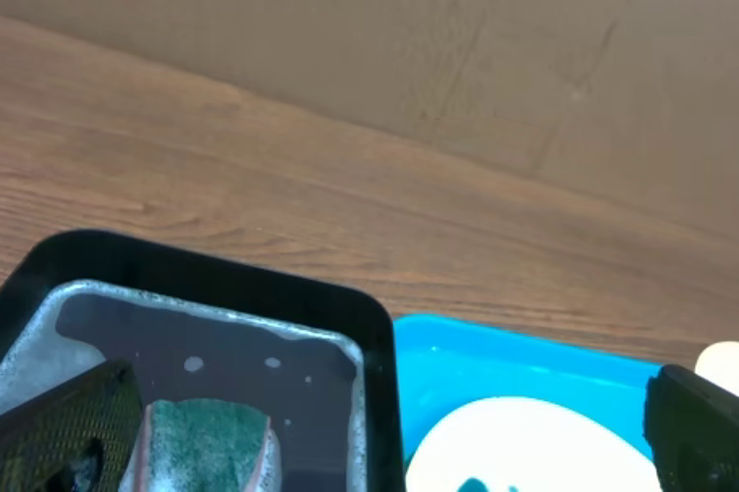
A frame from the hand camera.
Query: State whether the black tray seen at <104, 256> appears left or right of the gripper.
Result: Left.
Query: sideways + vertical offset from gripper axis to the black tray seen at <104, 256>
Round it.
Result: 0.15 meters left, then 0.08 meters down.
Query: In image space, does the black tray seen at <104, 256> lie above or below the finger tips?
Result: Above.
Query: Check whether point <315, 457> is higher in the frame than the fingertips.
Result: No.
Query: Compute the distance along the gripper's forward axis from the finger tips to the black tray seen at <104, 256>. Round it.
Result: 0.17 meters.
